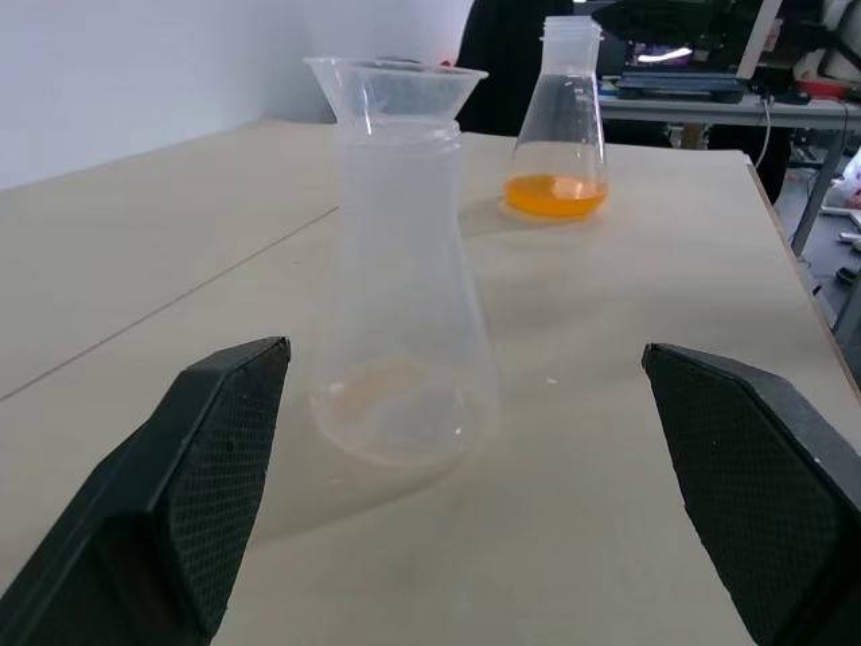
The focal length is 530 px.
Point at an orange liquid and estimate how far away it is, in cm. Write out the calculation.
Pixel: (552, 195)
Edge pixels: (506, 197), (604, 197)
Apparent size = 604 - 506 = 98 px
Real size ≈ 8.8 cm
Depth = focal length · real size / apparent size = 530 · 8.8 / 98 = 47.6 cm
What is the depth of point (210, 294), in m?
0.369
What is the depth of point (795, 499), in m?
0.062
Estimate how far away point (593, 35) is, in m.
0.401
